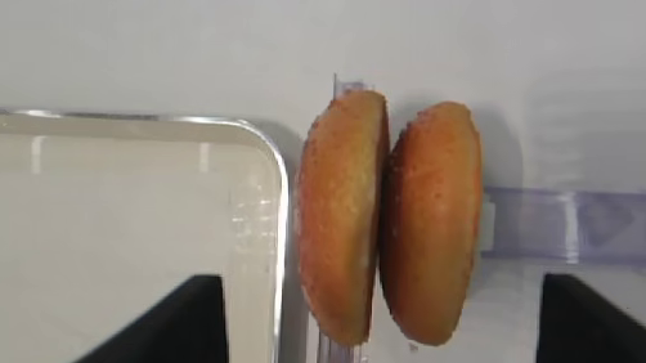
Query: In this wrist-cam shot, is the smaller speckled bun at (433, 187) right of the fingers?
Result: Yep.
Query: Right or left: which way to slide the gripper toward the white tray at (98, 211)?
Result: The answer is left.
Query: Compute the depth of the white tray at (98, 211) in camera coordinates. Use centimetres.
Result: Maybe 31.7 cm.
Query: What distance along the pointing axis separates the jaws from the smaller speckled bun at (433, 187) in centimetres?
Result: 8.9 cm from the fingertips.
